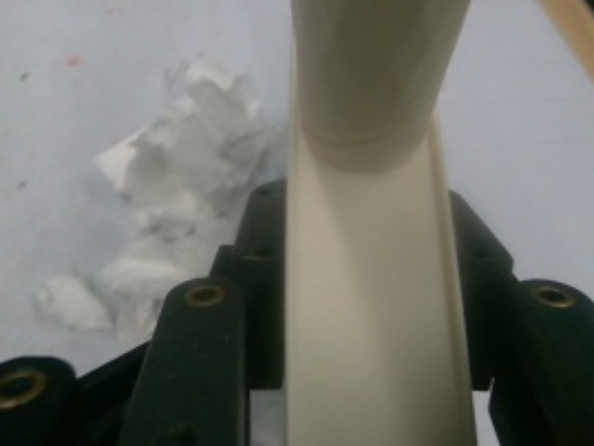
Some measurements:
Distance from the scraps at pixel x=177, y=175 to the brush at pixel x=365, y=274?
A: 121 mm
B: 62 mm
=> A
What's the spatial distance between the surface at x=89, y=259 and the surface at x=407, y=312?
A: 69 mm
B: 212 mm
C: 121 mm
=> C
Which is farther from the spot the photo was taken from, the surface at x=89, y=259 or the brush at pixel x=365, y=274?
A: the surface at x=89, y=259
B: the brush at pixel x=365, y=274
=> A
